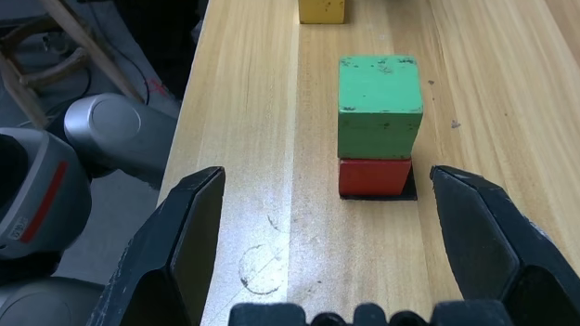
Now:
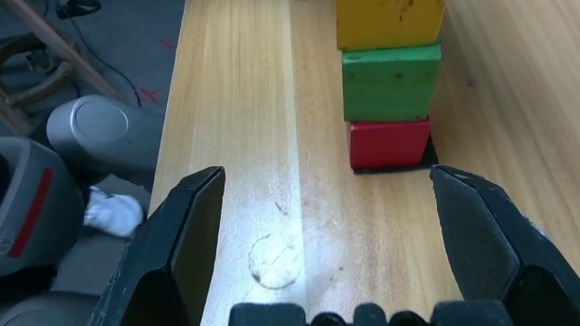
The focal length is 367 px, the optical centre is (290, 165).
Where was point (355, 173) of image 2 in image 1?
[342, 198]
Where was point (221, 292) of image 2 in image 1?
[212, 291]
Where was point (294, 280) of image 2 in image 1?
[277, 288]
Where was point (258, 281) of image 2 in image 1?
[245, 286]
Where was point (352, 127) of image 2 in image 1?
[342, 161]
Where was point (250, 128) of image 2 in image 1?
[252, 146]
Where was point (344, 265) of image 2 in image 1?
[322, 279]
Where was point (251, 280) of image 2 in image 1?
[240, 284]
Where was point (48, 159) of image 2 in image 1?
[64, 152]
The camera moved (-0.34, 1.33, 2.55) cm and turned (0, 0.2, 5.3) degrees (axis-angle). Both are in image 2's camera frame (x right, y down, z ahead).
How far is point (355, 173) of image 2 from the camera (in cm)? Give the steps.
Match in image 1: (342, 198)
Lens distortion: small
With the camera's turn undone = (342, 198) rotated by (0, -0.2, -5.3) degrees = (344, 193)
Shift in y = 193 - 173 = 20 px
Pixels from centre = 193 - 165 = 28 px
Depth = (focal length * move down - pixels from centre * move ahead) / shift = (367 * 1.33 - 28 * 2.55) / 20 = (488.11 - 71.4) / 20 = 416.71 / 20 = 20.8 cm
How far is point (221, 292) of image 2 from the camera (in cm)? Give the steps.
Match in image 1: (212, 291)
Lens distortion: small
With the camera's turn undone = (212, 291) rotated by (0, -0.2, -5.3) degrees = (223, 298)
Shift in y = 298 - 292 = 6 px, too small to triangulate
Estimated depth: about 18.4 cm
